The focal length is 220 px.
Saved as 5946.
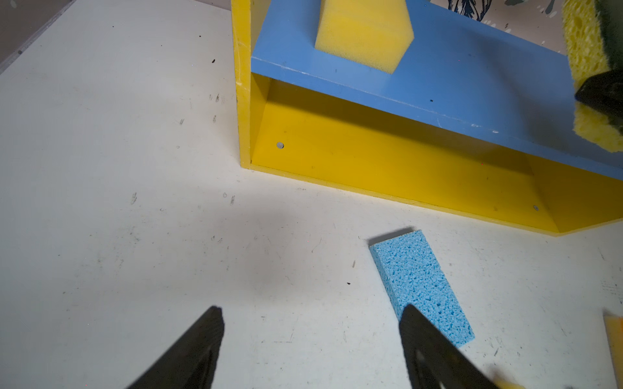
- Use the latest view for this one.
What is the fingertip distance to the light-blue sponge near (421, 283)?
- 20.7cm
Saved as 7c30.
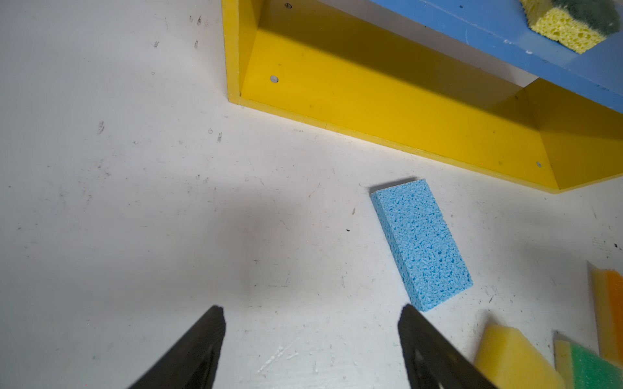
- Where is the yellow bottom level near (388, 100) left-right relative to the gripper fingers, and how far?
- right: 10.6cm
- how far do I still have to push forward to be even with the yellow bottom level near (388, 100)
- 25.4cm
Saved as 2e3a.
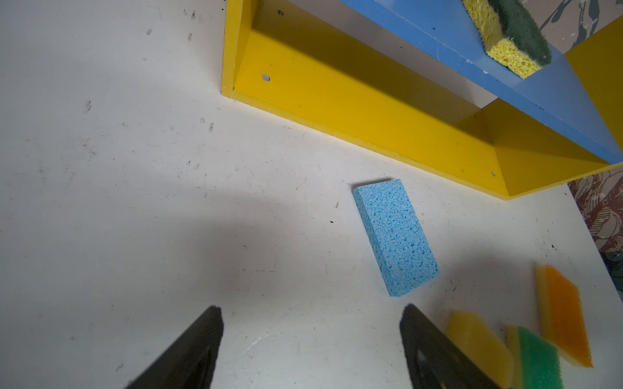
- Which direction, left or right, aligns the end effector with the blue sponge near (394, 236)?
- right
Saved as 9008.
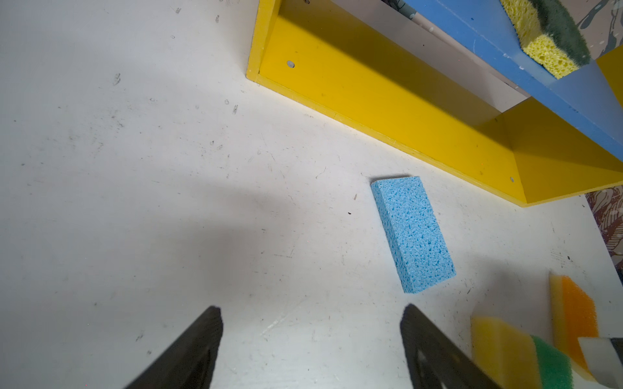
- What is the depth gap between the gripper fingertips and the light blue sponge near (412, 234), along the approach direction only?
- 14.1cm
